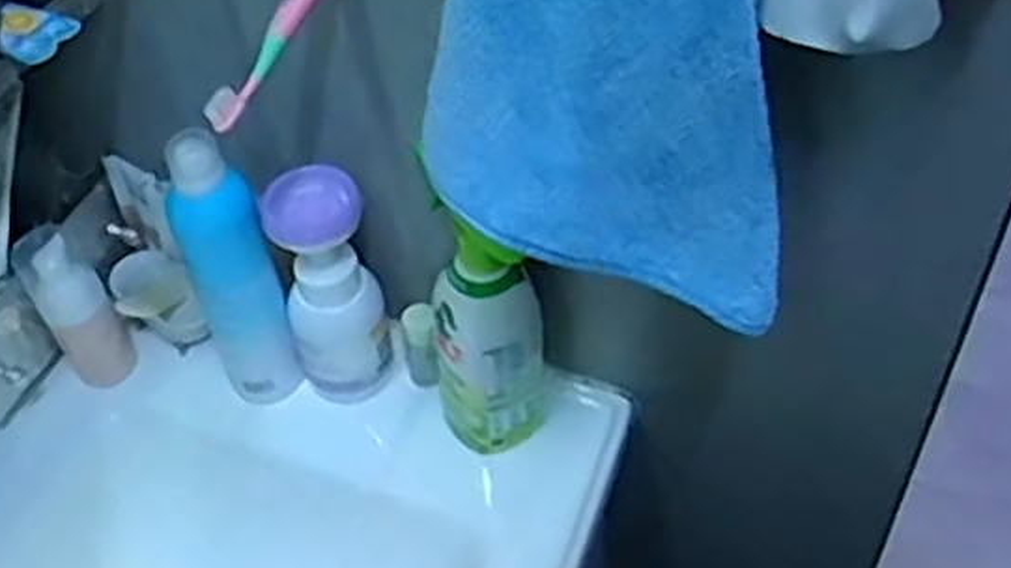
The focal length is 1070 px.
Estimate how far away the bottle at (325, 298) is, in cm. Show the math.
Endpoints: (301, 166), (353, 403)
Physical span ≈ 16.9 cm
Span in the image = √((353 - 301)² + (403 - 166)²) = 243 px
Distance = focal length · physical span / span in the image = 1070 · 16.9 / 243 = 74.4 cm
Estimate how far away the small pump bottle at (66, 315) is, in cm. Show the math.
Endpoints: (30, 231), (124, 379)
Physical span ≈ 13.1 cm
Span in the image = √((124 - 30)² + (379 - 231)²) = 175 px
Distance = focal length · physical span / span in the image = 1070 · 13.1 / 175 = 80.1 cm
